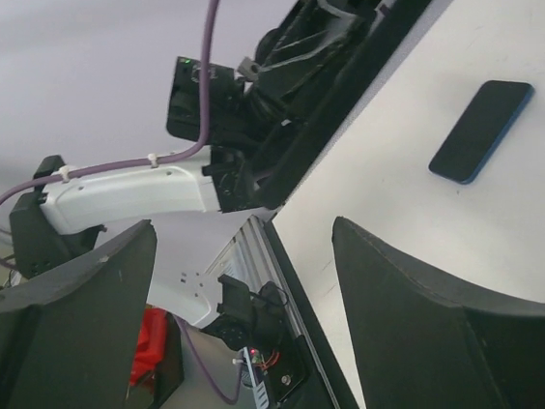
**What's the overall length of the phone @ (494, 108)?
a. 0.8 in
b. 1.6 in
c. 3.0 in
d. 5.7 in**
d. 5.7 in

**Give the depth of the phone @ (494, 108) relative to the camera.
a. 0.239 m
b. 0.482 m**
b. 0.482 m

